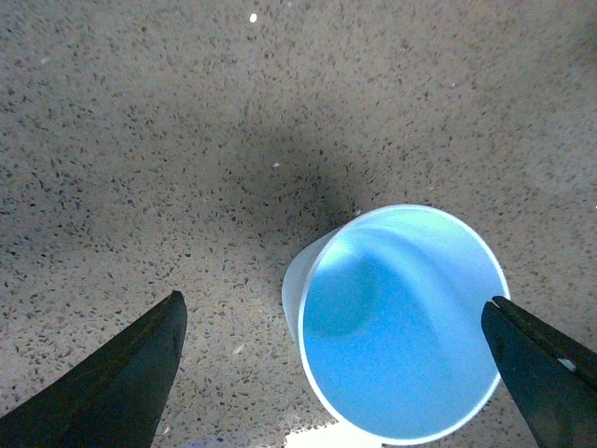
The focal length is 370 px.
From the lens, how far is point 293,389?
190 mm

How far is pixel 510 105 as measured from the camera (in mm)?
235

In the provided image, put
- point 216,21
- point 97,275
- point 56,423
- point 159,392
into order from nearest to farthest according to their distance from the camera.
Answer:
point 56,423, point 159,392, point 97,275, point 216,21

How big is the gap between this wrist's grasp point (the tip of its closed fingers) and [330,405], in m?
0.030

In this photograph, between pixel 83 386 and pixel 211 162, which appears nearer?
pixel 83 386

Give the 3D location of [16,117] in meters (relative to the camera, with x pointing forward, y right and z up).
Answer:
(0.173, -0.132, 0.053)

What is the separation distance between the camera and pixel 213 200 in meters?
0.191

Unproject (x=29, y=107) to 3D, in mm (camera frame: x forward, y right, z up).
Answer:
(175, -127, 58)

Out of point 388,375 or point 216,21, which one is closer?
point 388,375

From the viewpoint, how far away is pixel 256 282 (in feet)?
0.629

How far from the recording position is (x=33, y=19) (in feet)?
0.586

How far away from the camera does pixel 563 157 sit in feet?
0.790

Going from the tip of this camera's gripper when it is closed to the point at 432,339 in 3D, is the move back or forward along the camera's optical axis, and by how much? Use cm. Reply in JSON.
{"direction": "forward", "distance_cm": 4.6}

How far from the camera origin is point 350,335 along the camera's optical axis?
192 mm

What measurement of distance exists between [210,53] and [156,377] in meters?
0.171

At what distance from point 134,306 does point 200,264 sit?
36 millimetres

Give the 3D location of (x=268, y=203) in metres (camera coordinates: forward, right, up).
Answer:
(0.198, -0.016, 0.013)

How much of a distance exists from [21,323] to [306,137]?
164 millimetres

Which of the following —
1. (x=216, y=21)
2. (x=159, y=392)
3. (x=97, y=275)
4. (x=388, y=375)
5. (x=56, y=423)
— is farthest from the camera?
(x=216, y=21)

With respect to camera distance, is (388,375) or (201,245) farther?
(201,245)

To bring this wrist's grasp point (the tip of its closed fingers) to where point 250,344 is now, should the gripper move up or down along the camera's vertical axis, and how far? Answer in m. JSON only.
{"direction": "down", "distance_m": 0.037}

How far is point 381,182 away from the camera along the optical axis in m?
0.211

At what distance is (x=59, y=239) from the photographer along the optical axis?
0.173 m

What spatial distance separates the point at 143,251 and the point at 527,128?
241 millimetres

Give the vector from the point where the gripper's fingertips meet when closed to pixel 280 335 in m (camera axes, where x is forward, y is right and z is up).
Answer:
(0.090, -0.018, -0.033)

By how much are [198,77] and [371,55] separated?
0.101 metres

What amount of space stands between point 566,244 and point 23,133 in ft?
1.023
